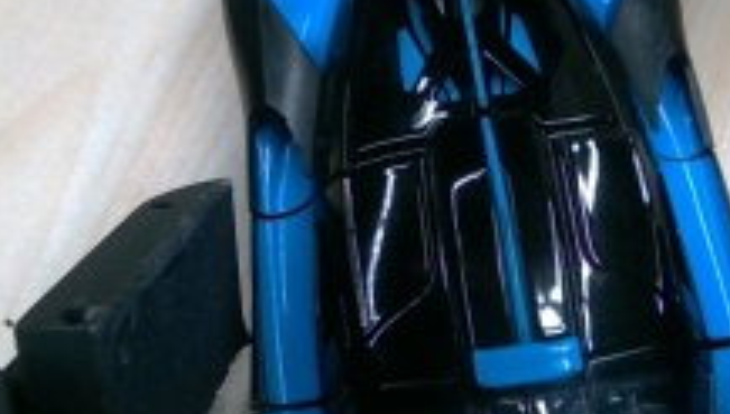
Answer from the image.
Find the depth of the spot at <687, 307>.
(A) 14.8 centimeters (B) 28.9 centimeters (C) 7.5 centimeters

(C)

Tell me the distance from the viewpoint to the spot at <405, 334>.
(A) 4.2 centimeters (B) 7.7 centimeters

(B)

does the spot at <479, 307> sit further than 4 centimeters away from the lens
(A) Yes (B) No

(A)

